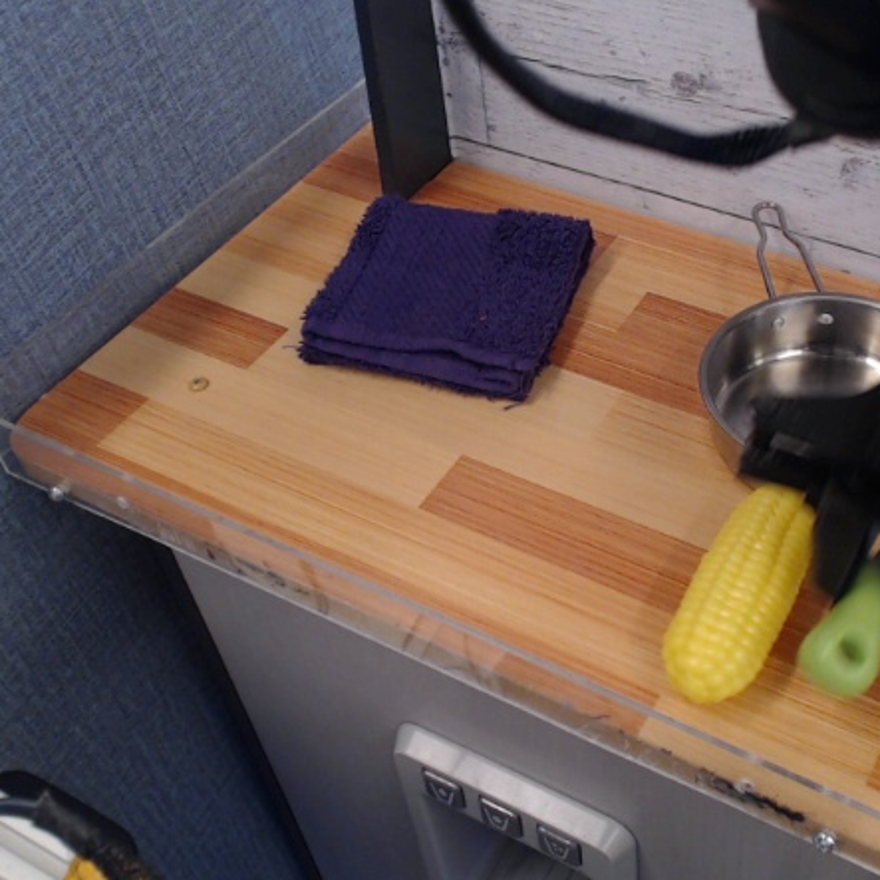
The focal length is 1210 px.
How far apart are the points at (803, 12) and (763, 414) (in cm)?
17.6
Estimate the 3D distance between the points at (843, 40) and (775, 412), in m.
0.171
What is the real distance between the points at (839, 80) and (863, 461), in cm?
16.2
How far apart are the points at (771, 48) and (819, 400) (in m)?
0.167
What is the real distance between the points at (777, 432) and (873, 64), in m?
0.167
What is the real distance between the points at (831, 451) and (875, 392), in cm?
2.8
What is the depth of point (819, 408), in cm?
35.1
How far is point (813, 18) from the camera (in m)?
0.183
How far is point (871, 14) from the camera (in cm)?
18.3
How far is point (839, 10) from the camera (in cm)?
17.8
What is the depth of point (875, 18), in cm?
18.4
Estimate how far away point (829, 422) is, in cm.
34.8
